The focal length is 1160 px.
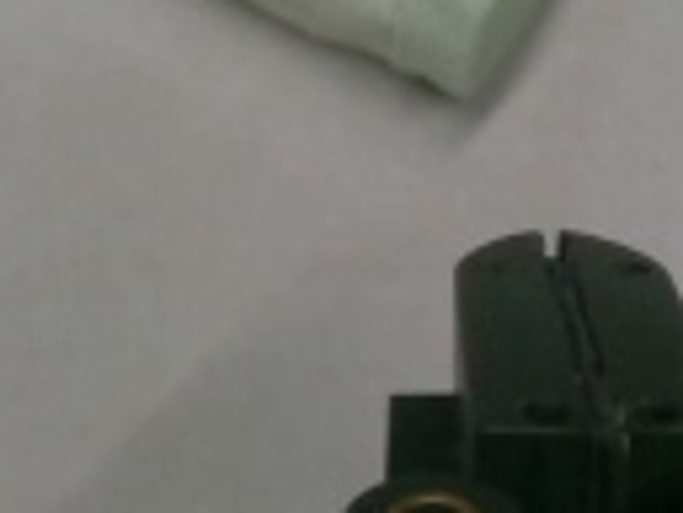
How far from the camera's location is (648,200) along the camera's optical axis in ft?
0.491

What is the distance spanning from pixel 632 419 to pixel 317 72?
0.311 feet

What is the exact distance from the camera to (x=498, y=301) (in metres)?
0.090

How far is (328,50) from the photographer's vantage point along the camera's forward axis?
16.2cm

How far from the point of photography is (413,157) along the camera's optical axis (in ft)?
0.501

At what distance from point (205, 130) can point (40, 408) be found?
0.043m

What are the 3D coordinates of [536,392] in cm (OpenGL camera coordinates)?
(1.4, -0.9, -7.9)

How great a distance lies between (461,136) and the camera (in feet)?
0.507

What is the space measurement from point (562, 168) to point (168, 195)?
0.051 m

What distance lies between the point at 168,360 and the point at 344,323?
21mm

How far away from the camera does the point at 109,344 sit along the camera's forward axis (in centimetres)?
13.8

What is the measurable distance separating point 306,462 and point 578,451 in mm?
59

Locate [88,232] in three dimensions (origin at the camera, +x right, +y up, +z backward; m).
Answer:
(-0.031, 0.003, -0.145)

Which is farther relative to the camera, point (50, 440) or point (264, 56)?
point (264, 56)

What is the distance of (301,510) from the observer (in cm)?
12.7

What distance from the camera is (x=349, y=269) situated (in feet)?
0.470

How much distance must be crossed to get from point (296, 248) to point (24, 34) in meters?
0.050

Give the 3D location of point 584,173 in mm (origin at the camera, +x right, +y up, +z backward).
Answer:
(32, 11, -152)

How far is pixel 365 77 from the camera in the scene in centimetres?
15.9
